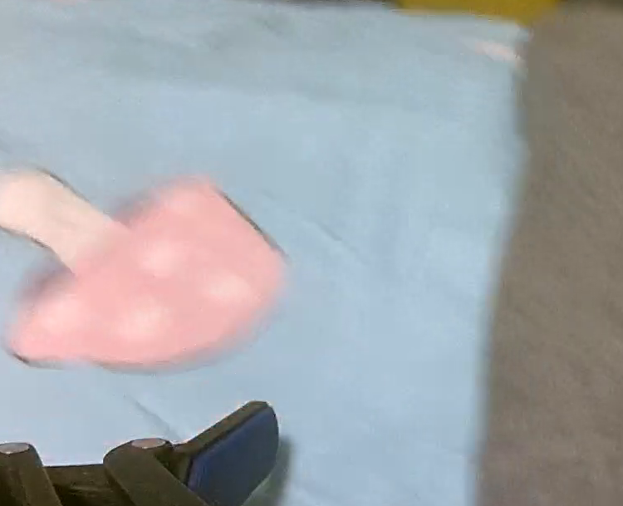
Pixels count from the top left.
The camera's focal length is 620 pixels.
<question>What distance is point <549, 292> from the camera at? In inches, please.</question>
<answer>Roughly 7.3 inches from the viewpoint.</answer>
<question>i need the depth for point <283, 287>
In inches, please.</question>
<answer>Depth: 9.1 inches.</answer>
<question>I'm trying to figure out how much farther back point <400, 135> is than point <598, 195>. Any idea? In inches, please.</question>
<answer>About 3.9 inches further away.</answer>
